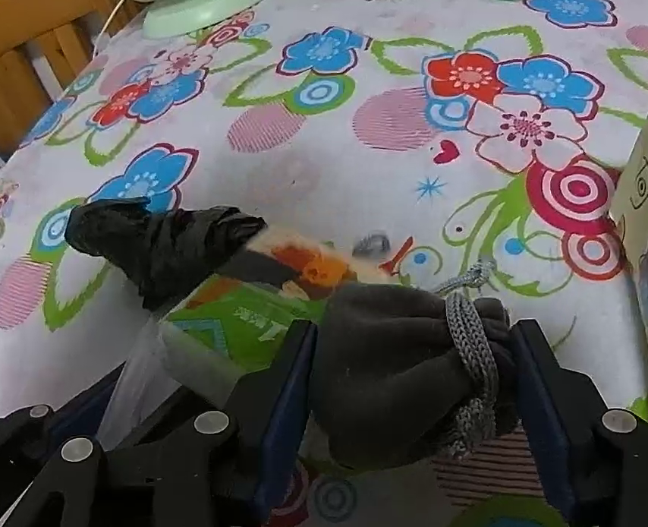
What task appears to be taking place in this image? A gripper appears to be picking up or placing a small drawstring bag.
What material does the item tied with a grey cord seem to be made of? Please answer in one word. Fabric
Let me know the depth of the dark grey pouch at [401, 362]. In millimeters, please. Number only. 112
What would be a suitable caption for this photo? Black gripper jaws surround a dark drawstring bag above a colourful floral tablecloth.
